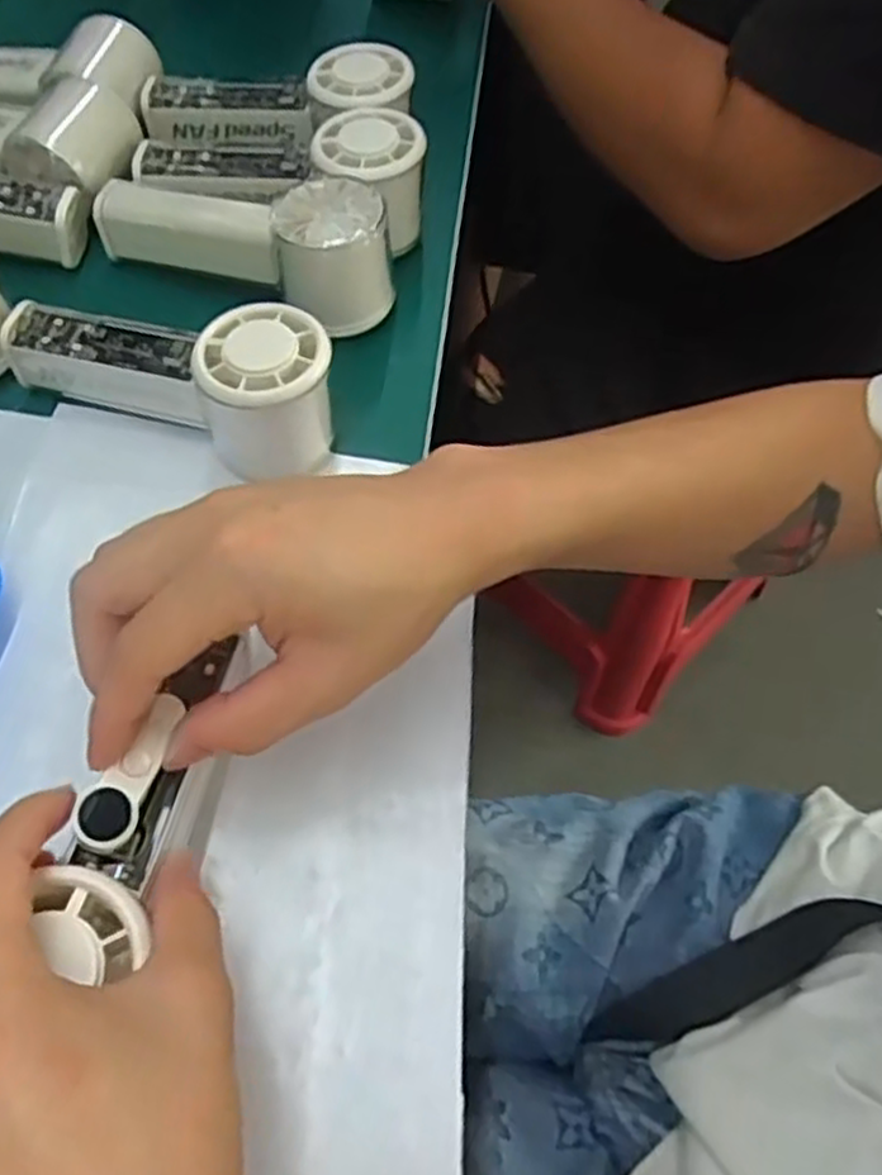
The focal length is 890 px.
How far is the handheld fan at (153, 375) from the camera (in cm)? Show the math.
Opposite edges: (7, 360), (332, 363)
Actual span ≈ 14.8 cm
Span in the image = √((332 − 7)² + (363 − 360)²) = 325 px
Distance from the camera = focal length × actual span / span in the image = 890 × 14.8 / 325 = 40.5 cm
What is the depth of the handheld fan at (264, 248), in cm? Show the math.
Opposite edges: (105, 251), (390, 251)
Actual span ≈ 14.3 cm
Span in the image = 390 − 105 = 285 px
Distance from the camera = focal length × actual span / span in the image = 890 × 14.3 / 285 = 44.7 cm
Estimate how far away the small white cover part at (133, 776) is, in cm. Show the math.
Opposite edges: (161, 693), (92, 853)
Actual span ≈ 5.4 cm
Span in the image = √((161 − 92)² + (853 − 693)²) = 174 px
Distance from the camera = focal length × actual span / span in the image = 890 × 5.4 / 174 = 27.6 cm
